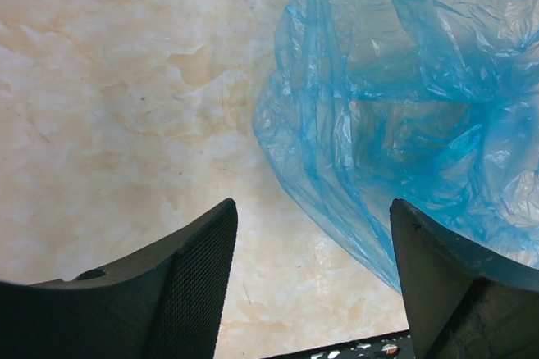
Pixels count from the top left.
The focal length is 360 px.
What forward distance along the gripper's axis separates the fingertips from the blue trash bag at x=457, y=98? Approximately 158 mm
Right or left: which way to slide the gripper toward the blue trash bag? Right
